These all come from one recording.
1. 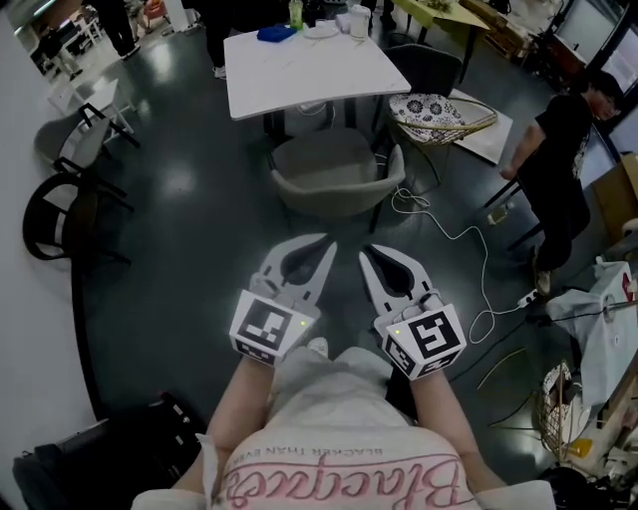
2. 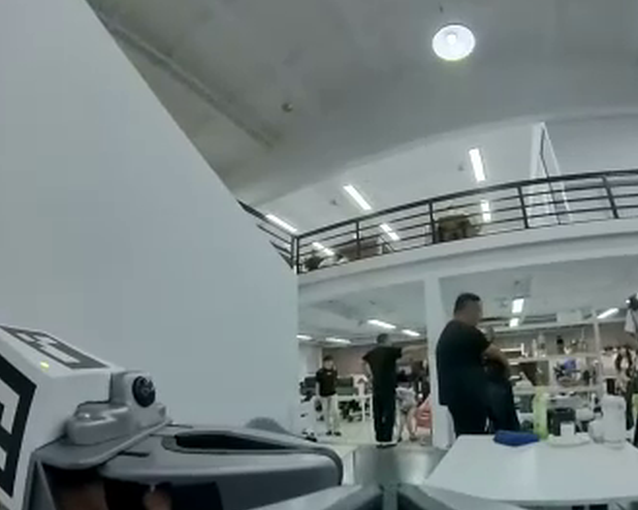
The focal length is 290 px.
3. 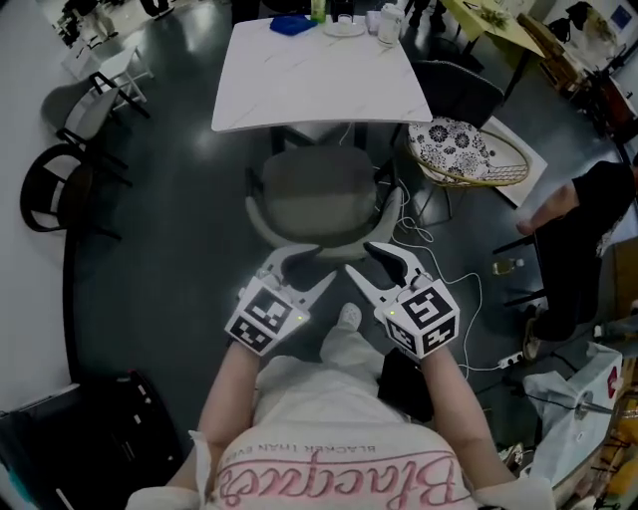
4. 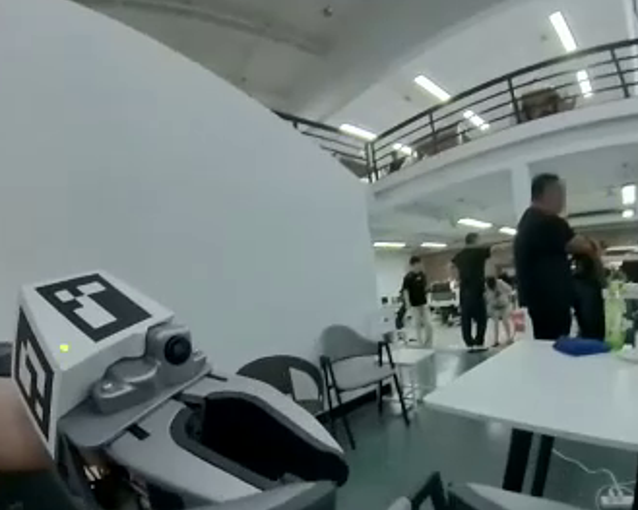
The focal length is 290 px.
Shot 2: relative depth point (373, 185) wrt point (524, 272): 361 cm
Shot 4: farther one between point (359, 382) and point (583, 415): point (359, 382)
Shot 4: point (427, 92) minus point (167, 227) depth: 435 cm
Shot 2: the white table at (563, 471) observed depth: 48 cm
